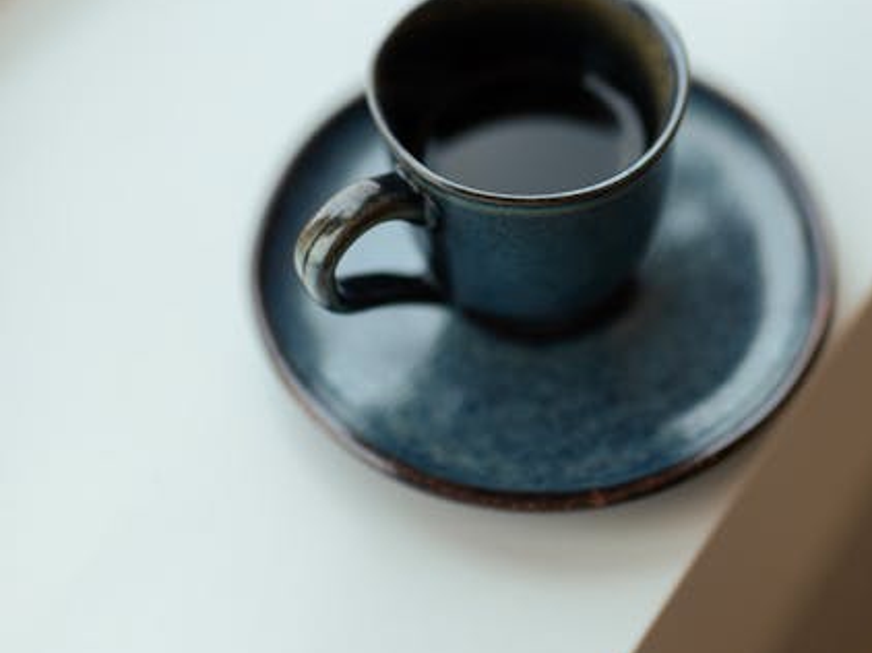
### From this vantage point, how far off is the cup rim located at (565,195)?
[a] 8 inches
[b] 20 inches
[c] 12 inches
b

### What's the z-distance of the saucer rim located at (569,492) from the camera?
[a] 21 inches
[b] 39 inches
a

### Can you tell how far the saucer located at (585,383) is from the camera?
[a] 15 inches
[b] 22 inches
b

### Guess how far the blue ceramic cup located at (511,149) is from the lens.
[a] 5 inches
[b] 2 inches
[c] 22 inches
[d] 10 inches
c

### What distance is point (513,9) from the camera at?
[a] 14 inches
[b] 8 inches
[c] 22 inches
c

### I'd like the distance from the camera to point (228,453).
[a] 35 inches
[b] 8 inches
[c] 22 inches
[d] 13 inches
c

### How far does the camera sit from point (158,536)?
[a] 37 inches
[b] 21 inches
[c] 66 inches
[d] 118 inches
b

